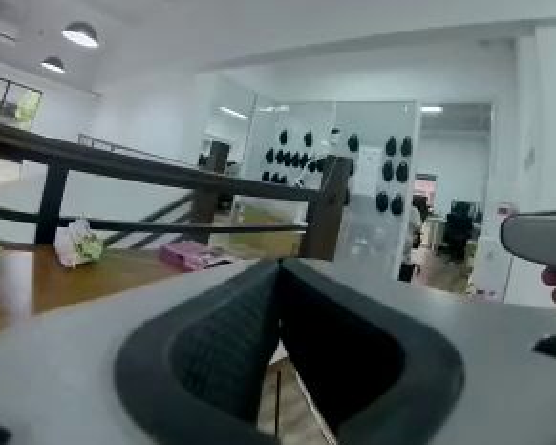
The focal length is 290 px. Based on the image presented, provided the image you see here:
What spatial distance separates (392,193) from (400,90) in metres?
1.393

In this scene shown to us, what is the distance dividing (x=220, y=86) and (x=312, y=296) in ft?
14.440

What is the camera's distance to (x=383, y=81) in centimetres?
350.4

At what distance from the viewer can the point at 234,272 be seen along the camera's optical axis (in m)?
0.109

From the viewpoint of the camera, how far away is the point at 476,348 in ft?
0.189

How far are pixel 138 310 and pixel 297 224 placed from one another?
5.502ft

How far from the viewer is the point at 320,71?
13.129ft

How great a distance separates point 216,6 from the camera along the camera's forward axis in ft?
9.101

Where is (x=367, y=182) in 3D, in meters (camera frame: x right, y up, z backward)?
(1.186, 0.488, -3.731)

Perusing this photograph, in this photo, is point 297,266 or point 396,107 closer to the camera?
point 297,266

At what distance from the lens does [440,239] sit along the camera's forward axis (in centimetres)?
421.8

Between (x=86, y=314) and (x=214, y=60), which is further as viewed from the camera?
(x=214, y=60)

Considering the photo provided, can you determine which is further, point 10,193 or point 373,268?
point 373,268

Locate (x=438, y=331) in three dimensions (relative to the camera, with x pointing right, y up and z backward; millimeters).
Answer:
(36, -27, -64)

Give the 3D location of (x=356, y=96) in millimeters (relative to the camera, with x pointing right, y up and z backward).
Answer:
(1159, 1755, -3771)

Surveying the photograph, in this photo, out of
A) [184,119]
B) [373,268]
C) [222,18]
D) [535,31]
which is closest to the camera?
[535,31]

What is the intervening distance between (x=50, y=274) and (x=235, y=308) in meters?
0.699

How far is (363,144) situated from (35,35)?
6219 millimetres

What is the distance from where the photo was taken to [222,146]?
2835 millimetres

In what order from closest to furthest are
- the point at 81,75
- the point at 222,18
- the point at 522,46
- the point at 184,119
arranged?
the point at 522,46 → the point at 222,18 → the point at 184,119 → the point at 81,75

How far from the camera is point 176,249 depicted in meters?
0.934

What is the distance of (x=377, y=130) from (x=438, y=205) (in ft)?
4.567

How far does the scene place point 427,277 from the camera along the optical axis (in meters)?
4.018
